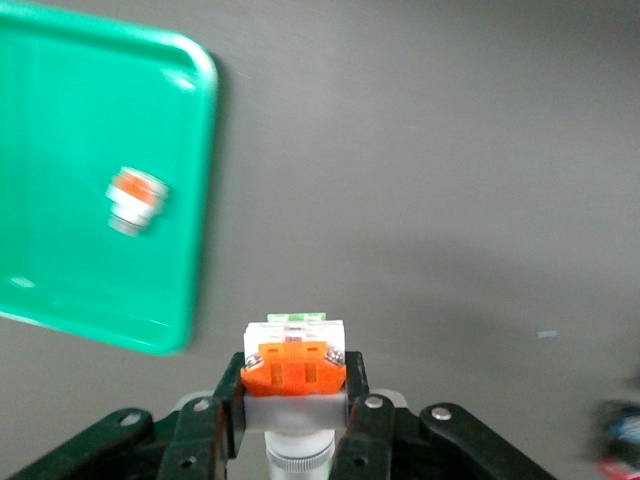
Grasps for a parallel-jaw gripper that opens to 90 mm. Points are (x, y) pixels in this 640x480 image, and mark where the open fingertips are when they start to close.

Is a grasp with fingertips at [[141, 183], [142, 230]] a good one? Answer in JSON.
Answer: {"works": false, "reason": "finger_hits_object"}

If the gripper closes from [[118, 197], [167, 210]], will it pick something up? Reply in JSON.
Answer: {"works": true}

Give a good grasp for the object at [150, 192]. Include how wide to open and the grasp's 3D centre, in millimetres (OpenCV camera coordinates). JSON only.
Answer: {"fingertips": [[111, 191], [176, 208]], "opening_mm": 75, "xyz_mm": [-191, -47, 409]}

